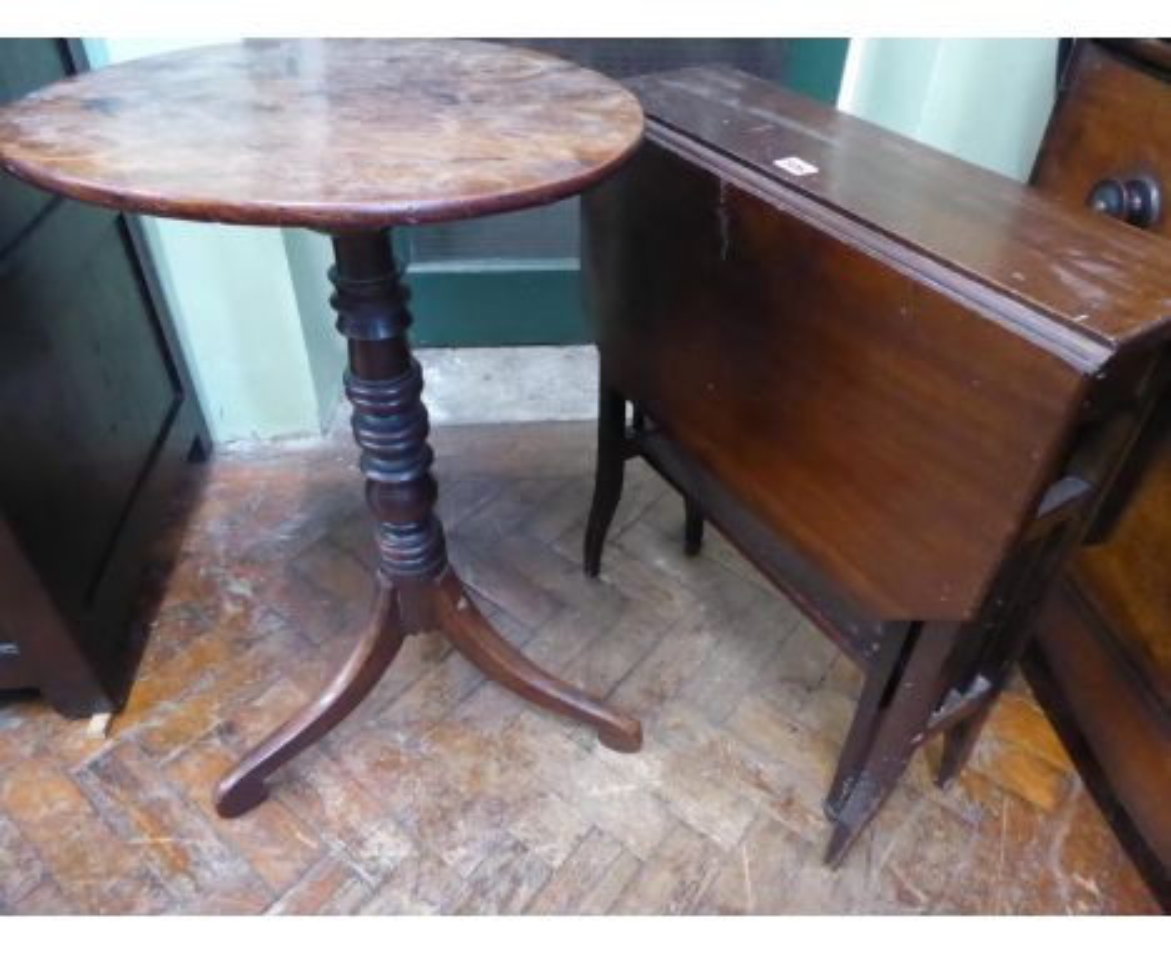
the table leg foot located at (x=316, y=711) observed depth ... 1.22 m
point (x=564, y=596) observed depth ... 1.47 m
point (x=171, y=804) observed depth ... 1.23 m
point (x=1042, y=464) observed depth ... 0.84 m
